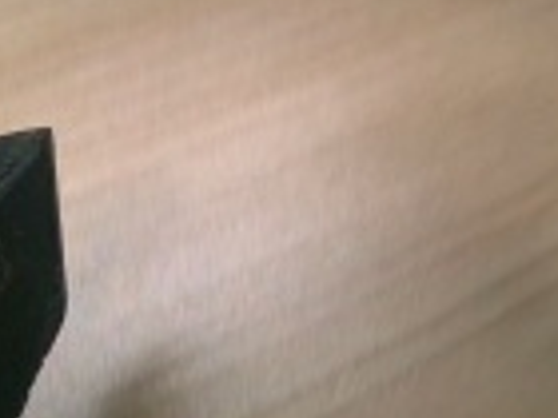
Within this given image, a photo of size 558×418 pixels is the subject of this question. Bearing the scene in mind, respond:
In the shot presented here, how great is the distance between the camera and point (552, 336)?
0.379ft

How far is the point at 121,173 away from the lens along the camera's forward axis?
13.0cm

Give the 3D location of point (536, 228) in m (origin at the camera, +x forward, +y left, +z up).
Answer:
(0.123, -0.036, -0.003)

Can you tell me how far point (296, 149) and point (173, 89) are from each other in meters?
0.023

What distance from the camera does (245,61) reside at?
0.454 ft

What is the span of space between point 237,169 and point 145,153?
1.4cm

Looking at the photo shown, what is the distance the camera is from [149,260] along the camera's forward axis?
12.3 cm

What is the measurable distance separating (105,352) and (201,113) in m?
0.039

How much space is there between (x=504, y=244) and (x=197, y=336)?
4.4 cm

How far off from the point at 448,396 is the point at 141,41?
7.4cm

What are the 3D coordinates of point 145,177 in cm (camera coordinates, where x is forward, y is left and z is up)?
(13.0, 2.0, 0.5)

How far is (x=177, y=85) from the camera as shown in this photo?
137mm

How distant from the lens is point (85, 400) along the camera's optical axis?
0.115 metres

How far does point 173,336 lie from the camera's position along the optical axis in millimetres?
118

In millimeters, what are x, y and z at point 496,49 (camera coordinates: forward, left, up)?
(137, -35, 26)

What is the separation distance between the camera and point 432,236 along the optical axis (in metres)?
0.123

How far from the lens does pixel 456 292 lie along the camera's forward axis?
0.119 metres

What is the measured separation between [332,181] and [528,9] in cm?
4.6
